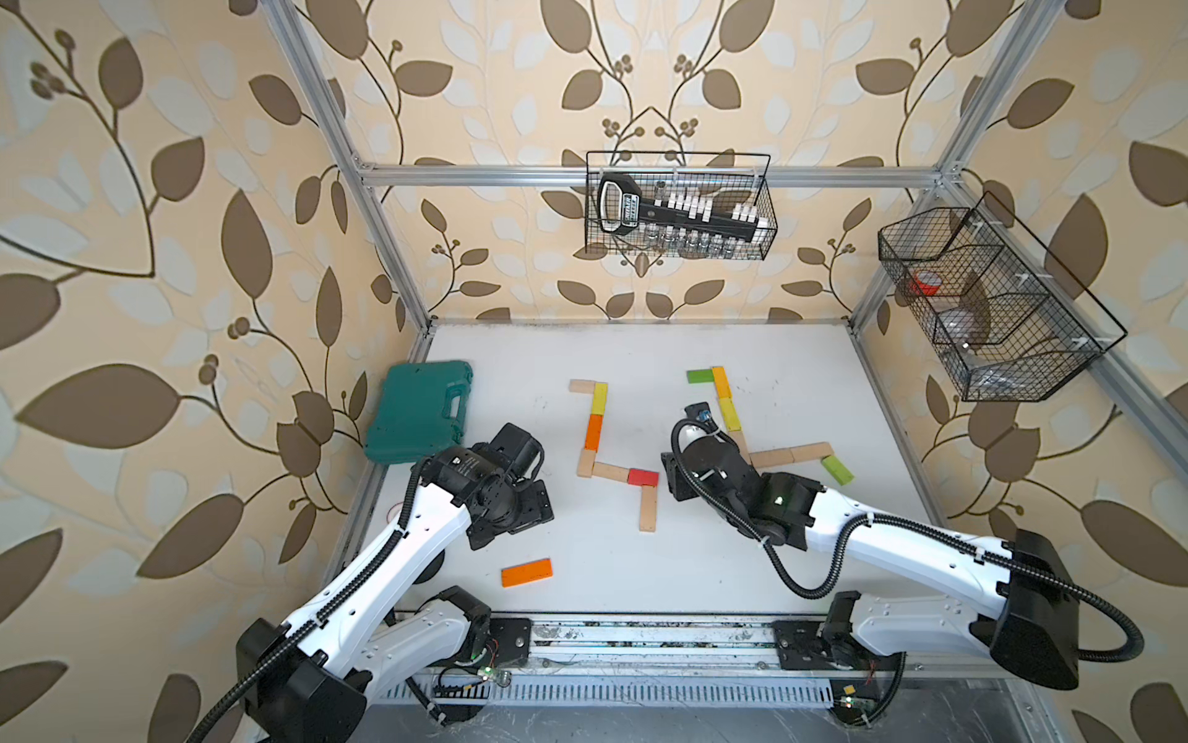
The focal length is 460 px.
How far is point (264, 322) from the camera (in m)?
0.715
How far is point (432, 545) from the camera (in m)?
0.477
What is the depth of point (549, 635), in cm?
76.4
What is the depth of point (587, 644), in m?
0.764
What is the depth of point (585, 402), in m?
1.065
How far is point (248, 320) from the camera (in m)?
0.684
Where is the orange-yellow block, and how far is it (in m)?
(720, 376), 1.101 m
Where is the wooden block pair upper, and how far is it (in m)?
(605, 470), 0.945 m
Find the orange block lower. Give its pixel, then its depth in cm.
(540, 569), 83.0 cm
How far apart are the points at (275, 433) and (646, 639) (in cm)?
69.8
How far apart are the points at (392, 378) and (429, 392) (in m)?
0.107
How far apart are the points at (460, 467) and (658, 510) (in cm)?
49.2
